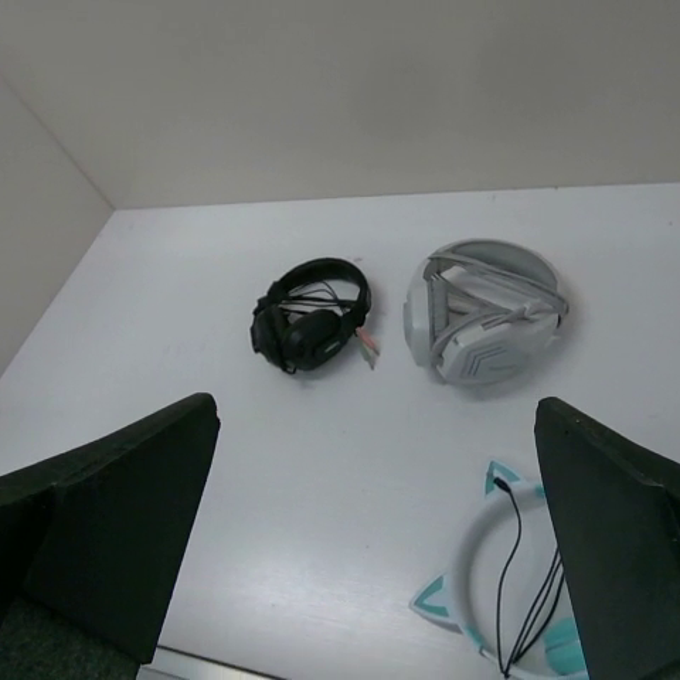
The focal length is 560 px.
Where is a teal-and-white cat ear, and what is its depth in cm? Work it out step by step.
Location: (431, 602)
Edge pixels: (412, 610), (448, 601)
Size in pixels = √((448 - 412)² + (610 - 601)²) = 37 px
Physical size ≈ 3.6 cm
Depth = focal length × physical size / size in pixels = 560 × 3.6 / 37 = 54.5 cm
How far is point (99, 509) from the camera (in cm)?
9.1
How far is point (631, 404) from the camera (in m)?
0.614
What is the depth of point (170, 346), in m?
0.844
